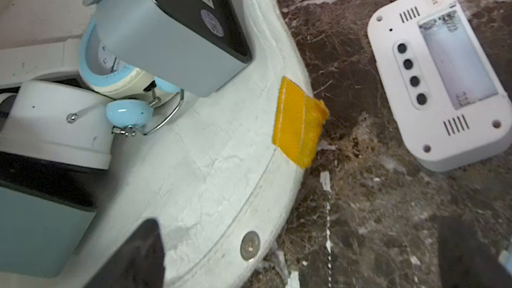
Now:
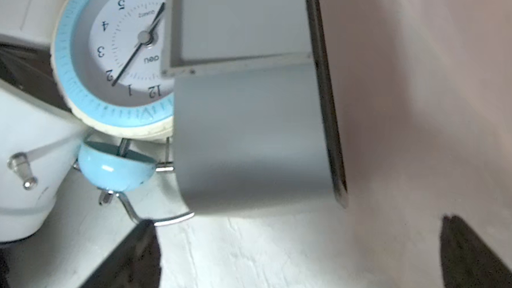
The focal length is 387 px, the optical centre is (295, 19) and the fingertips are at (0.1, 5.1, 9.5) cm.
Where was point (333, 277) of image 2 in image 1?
[251, 105]
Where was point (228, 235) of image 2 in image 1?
[198, 120]
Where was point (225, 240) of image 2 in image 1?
[197, 124]
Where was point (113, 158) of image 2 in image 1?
[121, 102]
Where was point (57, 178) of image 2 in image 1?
[101, 132]
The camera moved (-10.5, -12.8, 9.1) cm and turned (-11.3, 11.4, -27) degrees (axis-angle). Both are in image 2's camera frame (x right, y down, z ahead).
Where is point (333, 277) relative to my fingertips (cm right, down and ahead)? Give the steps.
In image 1: (251, 105)
Lens distortion: small
With the camera's turn undone = (251, 105) rotated by (11.3, -11.4, 27) degrees = (156, -16)
Disparity in y = -16 − 277 = -293 px
Pixels from centre = -16 − 19 = -35 px
Depth = (focal length × move down − pixels from centre × move ahead) ÷ disparity = (387 × (-12.8) − (-35) × 9.1) ÷ (-293) = (-4953.6 − (-318.5)) ÷ (-293) = -4635.1 ÷ (-293) = 15.8 cm
Right of the camera ≈ 1.5 cm
Down from the camera ≈ 9.9 cm
Offset = (right, down, depth) − fingertips = (1.5, 9.9, 15.8) − (0.1, 5.1, 9.5) = (1.4, 4.8, 6.3) cm
Between the fingers? no
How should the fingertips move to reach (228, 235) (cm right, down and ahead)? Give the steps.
In image 1: (198, 120)
Lens distortion: small
With the camera's turn undone = (198, 120) rotated by (11.3, -11.4, 27) degrees = (96, -27)
Disparity in y = -27 − 235 = -262 px
Pixels from centre = -27 − 19 = -46 px
Depth = (focal length × move down − pixels from centre × move ahead) ÷ disparity = (387 × (-12.8) − (-46) × 9.1) ÷ (-262) = (-4953.6 − (-418.6)) ÷ (-262) = -4535 ÷ (-262) = 17.3 cm
Right of the camera ≈ -3.0 cm
Down from the camera ≈ 9.0 cm
Offset = (right, down, depth) − fingertips = (-3.0, 9.0, 17.3) − (0.1, 5.1, 9.5) = (-3.1, 3.9, 7.8) cm
Between the fingers? no
